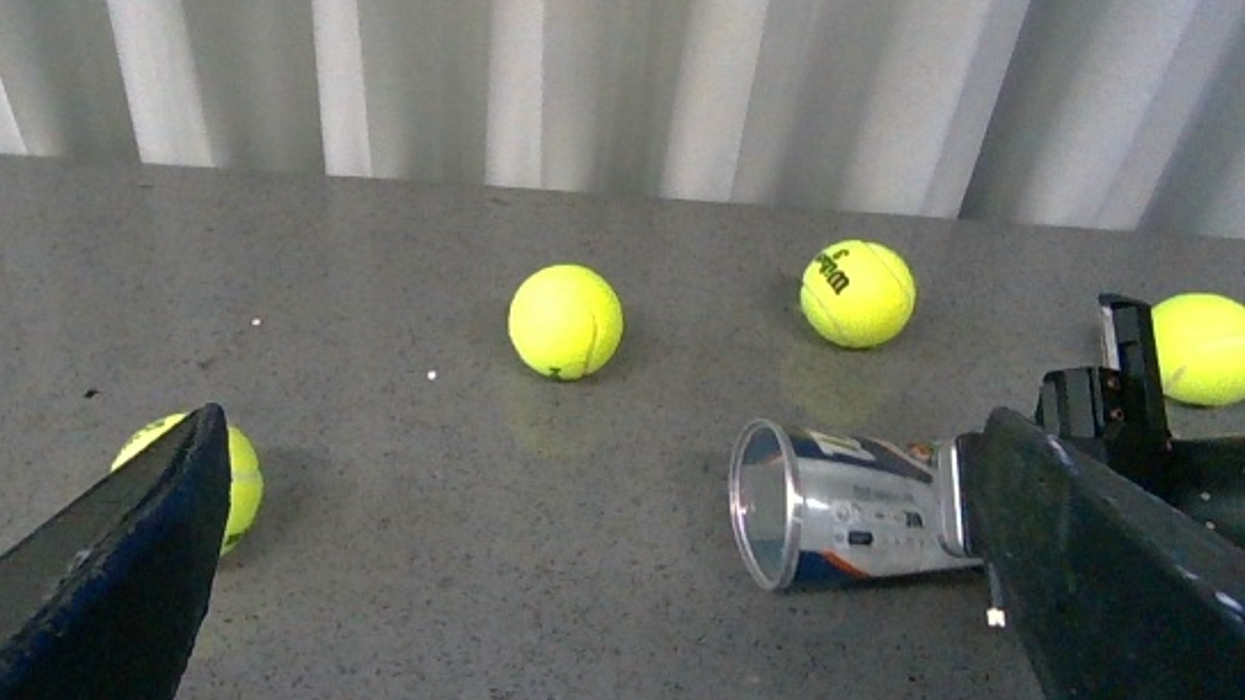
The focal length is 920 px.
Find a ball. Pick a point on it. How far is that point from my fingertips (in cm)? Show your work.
Where the fingertips would meet: pixel (591, 446), depth ≈ 10.2 cm
Ball: pixel (566, 319), depth ≈ 52.3 cm
Ahead = object depth - fingertip depth = 52.3 - 10.2 = 42.1 cm
Right of the fingertips ≈ 2.2 cm
Down from the fingertips ≈ 1.6 cm
Total distance = sqrt(ahead^2 + right^2 + down^2) = sqrt(42.1^2 + 2.2^2 + 1.6^2) = 42.2 cm
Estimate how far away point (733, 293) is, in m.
0.65
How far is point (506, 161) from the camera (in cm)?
76.1
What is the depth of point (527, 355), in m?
0.54
